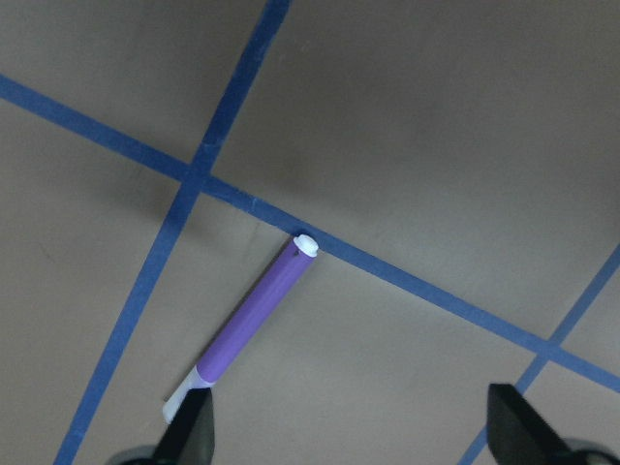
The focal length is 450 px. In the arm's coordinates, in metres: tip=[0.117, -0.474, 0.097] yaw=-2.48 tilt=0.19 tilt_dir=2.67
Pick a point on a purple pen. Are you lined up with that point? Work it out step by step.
Purple pen: at (297, 254)
Where the gripper would land: (321, 288)
Gap right in the image ≈ -0.012 m
Gap up in the image ≈ 0.025 m
Image right, in the arm's axes = (cos(yaw), sin(yaw)) = (cos(-2.48), sin(-2.48)) = (-0.789, -0.614)
Image up, in the arm's axes = (-sin(yaw), cos(yaw)) = (0.614, -0.789)
Move = gap right × image right + gap up × image up = -0.012 × (-0.789, -0.614) + 0.025 × (0.614, -0.789) = (0.025, -0.012) m
New position = tip + move = (0.117, -0.474) + (0.025, -0.012) = (0.142, -0.486) m
Length of the move = √(0.025² + (-0.012)²) = 0.028 m
Lined up (within 0.02 m)? 0.028 ≥ 0.02, so no
